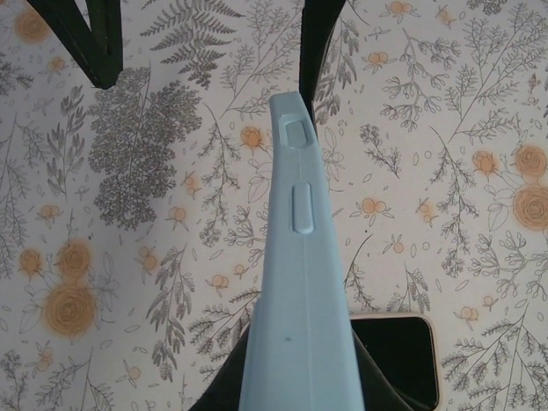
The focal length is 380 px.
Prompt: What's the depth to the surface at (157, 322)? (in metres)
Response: 0.318m

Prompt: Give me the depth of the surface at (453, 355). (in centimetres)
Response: 29.3cm

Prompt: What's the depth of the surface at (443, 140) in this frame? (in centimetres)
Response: 32.5cm

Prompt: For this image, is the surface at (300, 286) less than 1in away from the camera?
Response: Nope

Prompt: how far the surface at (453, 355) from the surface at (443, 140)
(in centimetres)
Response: 17.8cm

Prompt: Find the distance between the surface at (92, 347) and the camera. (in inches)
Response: 12.6in

